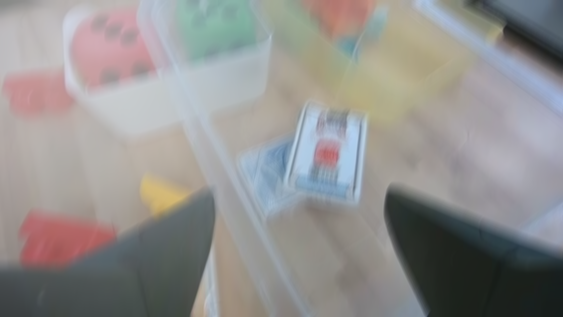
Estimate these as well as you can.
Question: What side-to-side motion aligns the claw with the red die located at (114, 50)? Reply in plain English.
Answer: 0.168 m left to line up with the red die located at (114, 50).

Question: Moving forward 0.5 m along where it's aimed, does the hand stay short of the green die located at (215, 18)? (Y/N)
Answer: N

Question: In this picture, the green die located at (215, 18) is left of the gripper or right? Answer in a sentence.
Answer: Pretty sure it's left.

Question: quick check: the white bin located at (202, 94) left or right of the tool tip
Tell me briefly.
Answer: Hmm, left.

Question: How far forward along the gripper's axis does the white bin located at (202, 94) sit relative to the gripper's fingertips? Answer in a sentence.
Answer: It's 0.203 m.

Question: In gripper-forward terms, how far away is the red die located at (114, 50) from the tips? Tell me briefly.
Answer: Something like 0.191 m.

